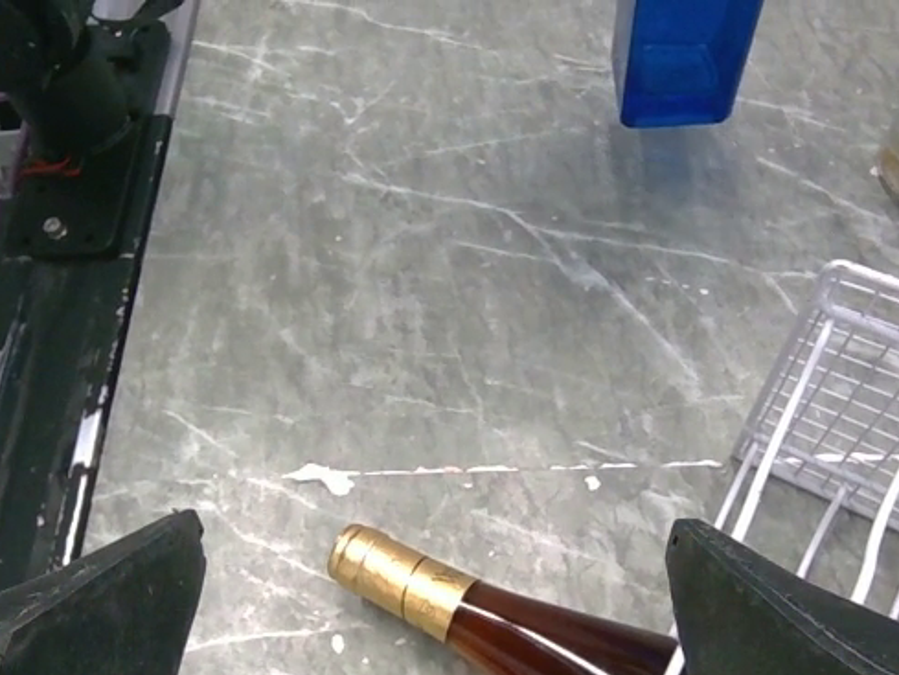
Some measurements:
Question: Is a right pan the correct fix for the racked blue bottle at pixel (682, 37) being off-centre? Return JSON.
Answer: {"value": "yes"}

Question: In a horizontally flipped copy of this photo, is the racked blue bottle at pixel (682, 37) to the right or left of the gold cap at pixel (379, 569)? Return JSON.
Answer: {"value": "left"}

